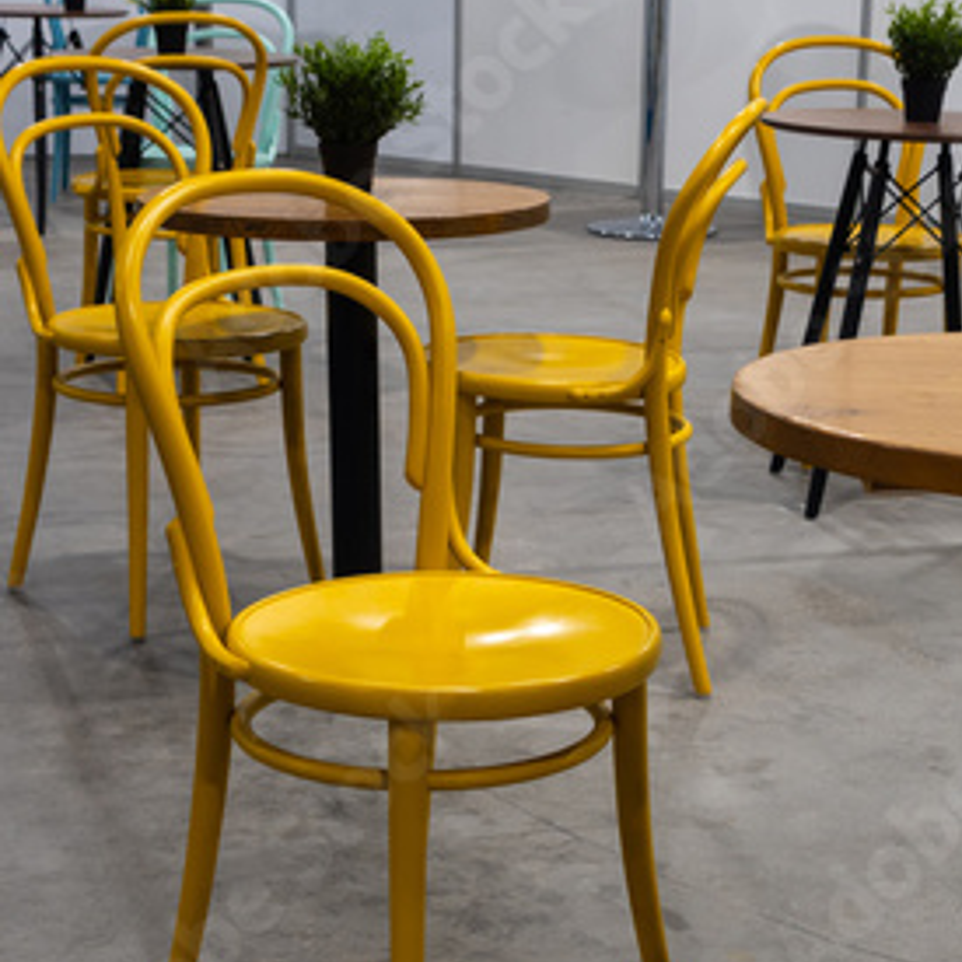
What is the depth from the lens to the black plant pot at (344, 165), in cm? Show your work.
Opposite edges: (319, 155), (377, 155)
Actual size across the line of sight ≈ 8.7 cm
Size in pixels = 377 − 319 = 58 px
Focal length ≈ 2170 px
Distance from the camera = focal length × actual size / size in pixels = 2170 × 8.7 / 58 = 325.5 cm
